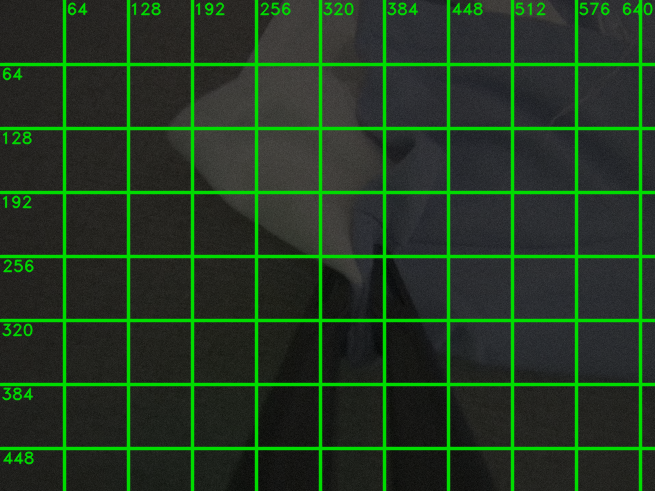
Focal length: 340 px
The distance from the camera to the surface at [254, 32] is 15.6 centimetres.
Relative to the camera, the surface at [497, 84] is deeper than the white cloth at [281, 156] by 2.8 centimetres.
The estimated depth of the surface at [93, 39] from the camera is 15.2 centimetres.
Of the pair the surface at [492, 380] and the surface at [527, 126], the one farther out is the surface at [527, 126].
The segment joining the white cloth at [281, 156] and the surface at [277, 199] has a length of 1.5 centimetres.
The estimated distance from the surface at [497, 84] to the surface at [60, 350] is 19.1 centimetres.
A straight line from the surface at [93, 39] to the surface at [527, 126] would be 19.8 centimetres long.
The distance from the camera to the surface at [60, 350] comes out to 10.8 centimetres.
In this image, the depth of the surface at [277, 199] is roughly 10.4 centimetres.
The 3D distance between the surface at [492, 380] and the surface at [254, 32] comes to 17.9 centimetres.
